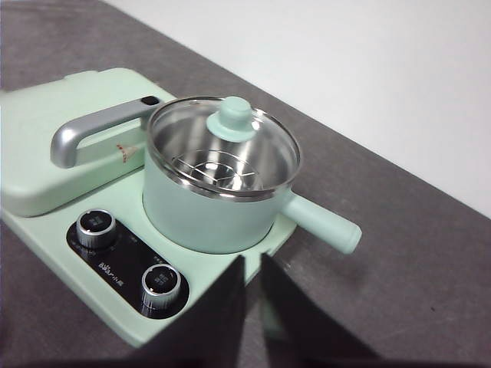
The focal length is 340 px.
If someone slid the steamer @ (208, 215) farther out on the gripper's same side, would it move right or left as seen by the camera? Format: JSON Answer: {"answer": "left"}
With y measured upward from the image's bottom edge, which of the steamer @ (208, 215) or the lid @ (223, 149) comes first when sorting by y descending? Format: JSON Answer: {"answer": "the lid"}
